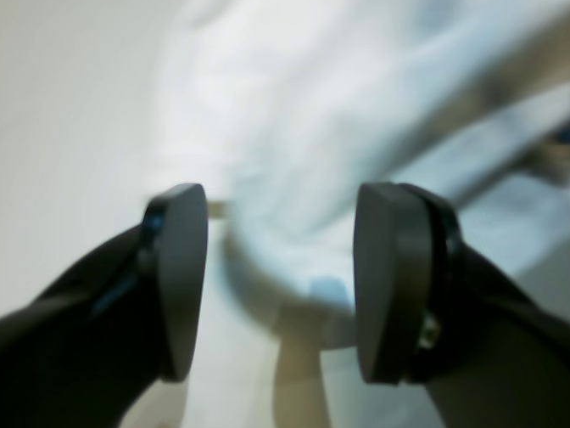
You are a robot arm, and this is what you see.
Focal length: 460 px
- Depth estimate for point column 26, row 297, please.
[A] 108.4 cm [B] 30.4 cm [C] 57.4 cm [D] 16.1 cm
- D
- Depth estimate for point column 199, row 411, please.
[A] 7.6 cm [B] 16.2 cm [C] 11.0 cm
- B
- Depth estimate for point column 238, row 345, please.
[A] 156.6 cm [B] 35.6 cm [C] 17.0 cm [D] 74.7 cm
- C
